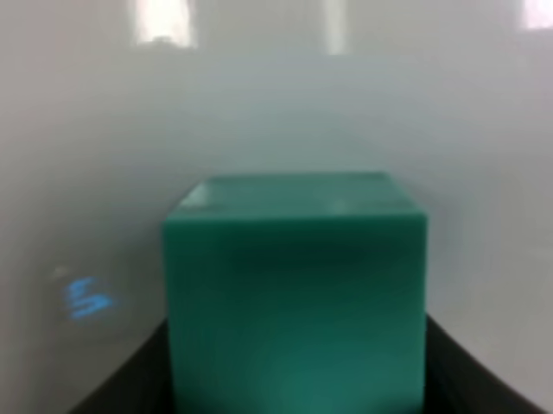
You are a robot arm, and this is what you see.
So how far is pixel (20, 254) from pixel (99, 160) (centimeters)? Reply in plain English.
The distance separating pixel (20, 254) and pixel (99, 160) is roughly 3.0 centimeters.
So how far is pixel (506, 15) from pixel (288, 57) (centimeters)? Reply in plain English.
The distance separating pixel (506, 15) and pixel (288, 57) is roughly 4.9 centimeters.
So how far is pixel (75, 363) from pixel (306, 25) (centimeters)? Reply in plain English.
The distance separating pixel (75, 363) and pixel (306, 25) is roughly 9.9 centimeters.
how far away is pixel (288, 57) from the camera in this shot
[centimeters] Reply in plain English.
Pixel (288, 57) is at a depth of 11.6 centimeters.
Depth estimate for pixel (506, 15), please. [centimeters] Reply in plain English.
Pixel (506, 15) has a depth from the camera of 11.5 centimeters.
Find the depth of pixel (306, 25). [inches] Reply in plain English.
The estimated depth of pixel (306, 25) from the camera is 4.5 inches.
